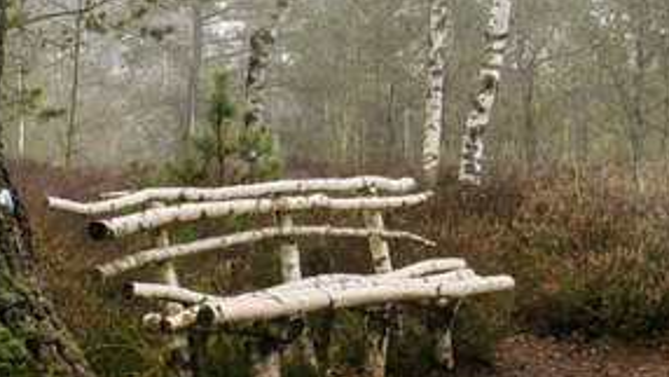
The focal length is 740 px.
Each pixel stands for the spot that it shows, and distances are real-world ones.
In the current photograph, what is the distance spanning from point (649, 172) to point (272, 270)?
263 inches

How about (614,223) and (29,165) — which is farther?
(29,165)

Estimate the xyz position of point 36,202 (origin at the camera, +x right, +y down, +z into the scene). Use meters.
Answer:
(-3.17, 0.16, 8.06)

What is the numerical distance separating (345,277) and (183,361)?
1.17 metres

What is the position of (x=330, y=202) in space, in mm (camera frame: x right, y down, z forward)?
(-15, 85, 4331)

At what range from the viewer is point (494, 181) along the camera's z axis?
30.7 feet

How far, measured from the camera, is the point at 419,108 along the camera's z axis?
18410mm

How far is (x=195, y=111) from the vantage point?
24246 mm

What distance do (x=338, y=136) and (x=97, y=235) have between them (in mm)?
14680

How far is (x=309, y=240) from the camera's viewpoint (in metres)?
6.45

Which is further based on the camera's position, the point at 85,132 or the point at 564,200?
the point at 85,132

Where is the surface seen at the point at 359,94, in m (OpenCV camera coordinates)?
(0.61, -2.23, 17.91)

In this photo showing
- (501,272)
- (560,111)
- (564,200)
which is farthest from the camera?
(560,111)

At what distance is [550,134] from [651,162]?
17.5ft

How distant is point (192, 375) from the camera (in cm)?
352

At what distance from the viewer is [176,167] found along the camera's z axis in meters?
6.00

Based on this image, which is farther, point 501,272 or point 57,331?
point 501,272

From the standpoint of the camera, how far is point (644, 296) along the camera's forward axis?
545cm

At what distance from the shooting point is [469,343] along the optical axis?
15.8ft

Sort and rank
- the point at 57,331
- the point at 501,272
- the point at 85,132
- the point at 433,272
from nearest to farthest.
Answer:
the point at 57,331
the point at 433,272
the point at 501,272
the point at 85,132

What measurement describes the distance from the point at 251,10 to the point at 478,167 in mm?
16599

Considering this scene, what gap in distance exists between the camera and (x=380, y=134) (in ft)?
59.6

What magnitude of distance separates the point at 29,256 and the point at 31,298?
0.77 feet
